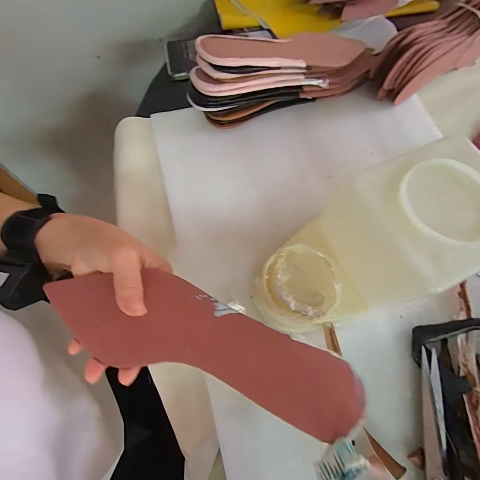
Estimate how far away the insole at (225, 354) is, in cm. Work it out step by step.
Endpoints: (44, 287), (364, 400)
Actual span ≈ 25.7 cm
Span in the image = sqrt((364 - 44)^2 + (400 - 287)^2) = 339 px
Focal length ≈ 260 px
Distance = focal length * actual span / span in the image = 260 * 25.7 / 339 = 19.7 cm
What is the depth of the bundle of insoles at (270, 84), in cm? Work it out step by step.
Endpoints: (189, 80), (367, 78)
Actual span ≈ 21.9 cm
Span in the image = sqrt((367 - 189)^2 + (80 - 78)^2) = 178 px
Distance = focal length * actual span / span in the image = 260 * 21.9 / 178 = 32.0 cm
